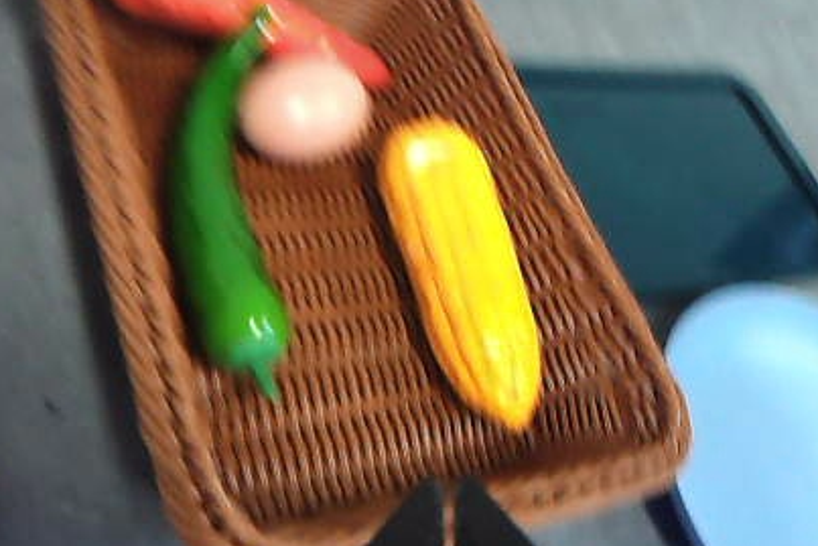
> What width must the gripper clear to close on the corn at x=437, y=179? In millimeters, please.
41mm.
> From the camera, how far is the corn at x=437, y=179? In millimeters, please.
375mm.
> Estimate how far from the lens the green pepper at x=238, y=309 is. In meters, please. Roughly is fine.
0.31m.
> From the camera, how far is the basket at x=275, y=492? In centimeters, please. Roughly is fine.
32cm.
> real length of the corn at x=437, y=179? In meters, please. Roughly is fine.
0.13m.
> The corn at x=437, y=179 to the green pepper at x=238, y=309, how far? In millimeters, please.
104mm.
